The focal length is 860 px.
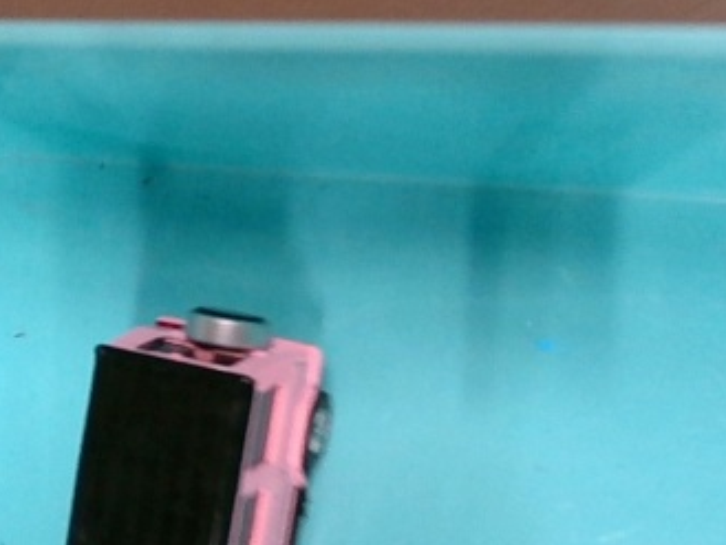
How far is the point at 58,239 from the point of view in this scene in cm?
25.9

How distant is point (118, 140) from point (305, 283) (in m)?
0.065

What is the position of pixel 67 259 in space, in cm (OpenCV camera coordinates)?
(-9.1, -0.4, 25.8)

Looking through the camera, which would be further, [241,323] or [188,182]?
[188,182]

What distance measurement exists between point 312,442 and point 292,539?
0.093 feet

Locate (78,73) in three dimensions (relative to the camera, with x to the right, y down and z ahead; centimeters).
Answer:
(-6.0, -4.2, 17.9)

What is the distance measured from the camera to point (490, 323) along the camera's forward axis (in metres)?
0.231

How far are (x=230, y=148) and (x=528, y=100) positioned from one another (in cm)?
9.1

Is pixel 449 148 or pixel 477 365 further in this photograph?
pixel 477 365

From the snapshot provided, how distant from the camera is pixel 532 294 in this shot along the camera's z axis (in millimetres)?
229

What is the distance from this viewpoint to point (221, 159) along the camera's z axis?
9.60 inches

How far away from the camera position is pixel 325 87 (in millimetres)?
172

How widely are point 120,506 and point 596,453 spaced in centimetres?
12.1

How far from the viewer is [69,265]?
258 millimetres

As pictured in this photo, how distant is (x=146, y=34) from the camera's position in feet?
0.518

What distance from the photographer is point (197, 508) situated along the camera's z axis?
194 millimetres

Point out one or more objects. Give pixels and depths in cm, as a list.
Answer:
- jeep (184, 543): 19.4 cm

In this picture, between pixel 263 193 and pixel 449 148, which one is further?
pixel 263 193
